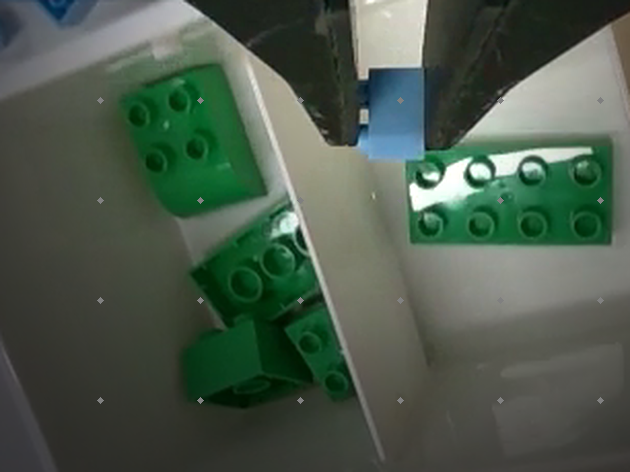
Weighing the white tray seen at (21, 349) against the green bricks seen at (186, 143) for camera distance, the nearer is the white tray.
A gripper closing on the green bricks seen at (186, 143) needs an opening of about 3.7 centimetres.
